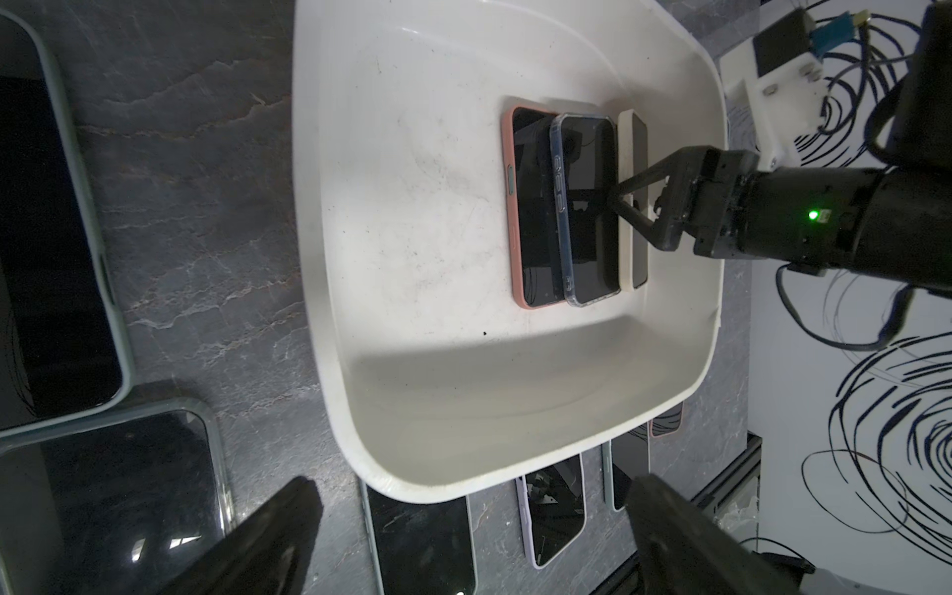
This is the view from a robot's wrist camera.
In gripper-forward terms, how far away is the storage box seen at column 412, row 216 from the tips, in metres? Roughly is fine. 0.16 m
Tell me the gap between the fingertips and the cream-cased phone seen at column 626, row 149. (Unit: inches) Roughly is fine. 12 in
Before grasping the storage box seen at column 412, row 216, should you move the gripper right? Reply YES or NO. NO
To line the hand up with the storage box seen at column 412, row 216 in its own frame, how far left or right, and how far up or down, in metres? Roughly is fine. left by 0.04 m / up by 0.03 m
